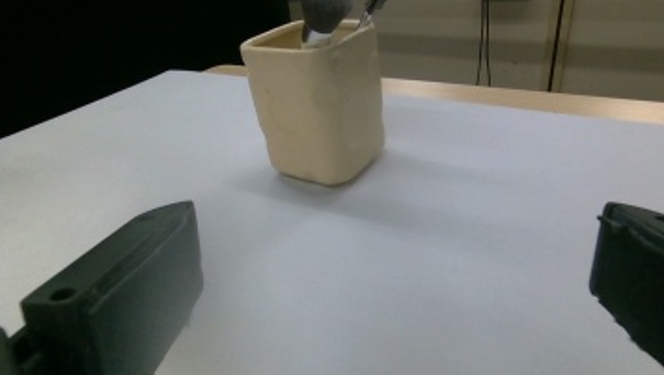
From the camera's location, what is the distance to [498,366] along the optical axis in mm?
178

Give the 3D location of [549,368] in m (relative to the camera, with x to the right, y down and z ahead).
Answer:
(0.096, 0.080, 0.173)

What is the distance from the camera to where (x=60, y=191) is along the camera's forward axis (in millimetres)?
385

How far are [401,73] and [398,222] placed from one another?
4.749 feet

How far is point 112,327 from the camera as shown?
0.064 m

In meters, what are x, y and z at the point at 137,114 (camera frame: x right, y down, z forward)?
(-0.246, -0.092, 0.529)

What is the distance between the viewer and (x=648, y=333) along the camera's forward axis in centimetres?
7.2

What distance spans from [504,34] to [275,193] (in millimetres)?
1308

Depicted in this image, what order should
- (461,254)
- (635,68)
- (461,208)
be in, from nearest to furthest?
1. (461,254)
2. (461,208)
3. (635,68)

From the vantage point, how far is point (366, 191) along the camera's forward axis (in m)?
0.310

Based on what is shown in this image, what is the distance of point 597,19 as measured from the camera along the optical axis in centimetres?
119.7

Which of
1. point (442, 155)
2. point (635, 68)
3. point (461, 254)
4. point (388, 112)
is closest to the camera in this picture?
point (461, 254)

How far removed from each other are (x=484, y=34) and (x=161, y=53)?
3.391 feet

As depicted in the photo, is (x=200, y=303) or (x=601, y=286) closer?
(x=601, y=286)

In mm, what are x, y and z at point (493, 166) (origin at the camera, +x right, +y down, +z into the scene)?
(127, -16, 310)

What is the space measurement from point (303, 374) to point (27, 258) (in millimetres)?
237

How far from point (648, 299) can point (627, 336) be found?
14.0 centimetres

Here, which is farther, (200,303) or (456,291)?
(200,303)

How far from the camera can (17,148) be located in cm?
48.9

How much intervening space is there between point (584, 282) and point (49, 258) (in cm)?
34.8

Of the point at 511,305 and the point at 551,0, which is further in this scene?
the point at 551,0

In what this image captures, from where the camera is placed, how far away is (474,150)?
33.5 cm

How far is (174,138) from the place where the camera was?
447 millimetres
